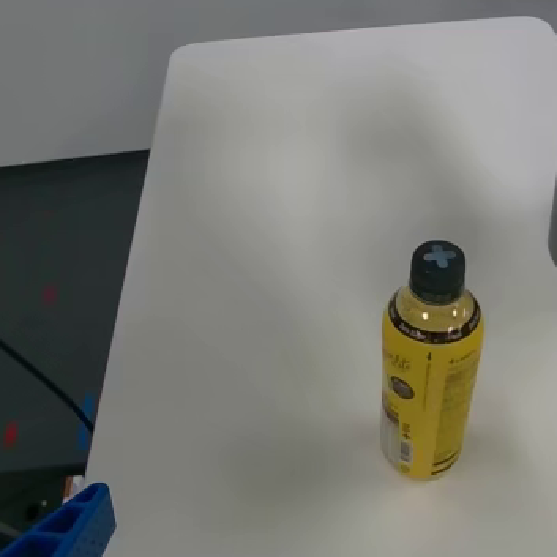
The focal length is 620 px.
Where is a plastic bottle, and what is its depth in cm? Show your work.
Position in the image: (433, 336)
Endpoints: (384, 359), (478, 359)
Size in the image = 478 - 384 = 94 px
Real size ~ 5.8 cm
Distance = focal length * real size / size in the image = 620 * 5.8 / 94 = 38.3 cm
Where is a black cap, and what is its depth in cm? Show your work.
Position in the image: (433, 270)
Endpoints: (434, 302), (441, 240)
Size in the image = sqrt((441 - 434)**2 + (302 - 240)**2) = 62 px
Real size ~ 3.4 cm
Distance = focal length * real size / size in the image = 620 * 3.4 / 62 = 34.0 cm
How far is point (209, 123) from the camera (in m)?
0.814
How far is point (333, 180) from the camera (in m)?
0.733
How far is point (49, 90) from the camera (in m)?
1.856
